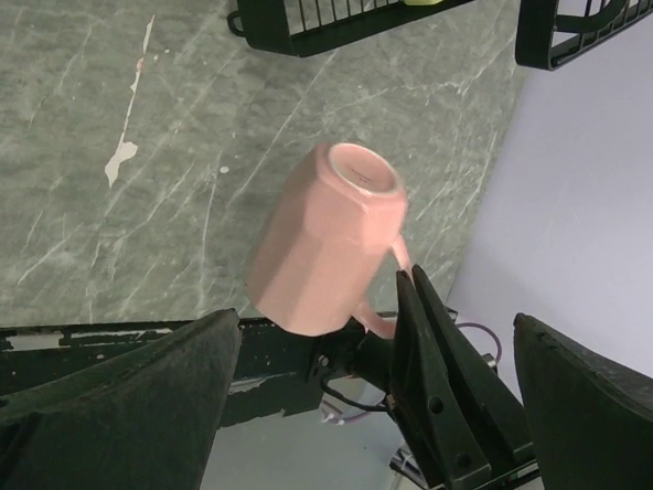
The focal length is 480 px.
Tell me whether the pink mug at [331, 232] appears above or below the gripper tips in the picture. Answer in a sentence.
In the picture, the pink mug at [331, 232] is above the gripper tips.
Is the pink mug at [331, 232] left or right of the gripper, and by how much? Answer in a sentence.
Seen from the wrist camera, the pink mug at [331, 232] is offset from the fingertips by 2.8 centimeters left.
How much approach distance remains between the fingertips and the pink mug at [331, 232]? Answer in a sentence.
Measured along the approach axis, the fingertips are short of the pink mug at [331, 232] by 9.5 centimeters.
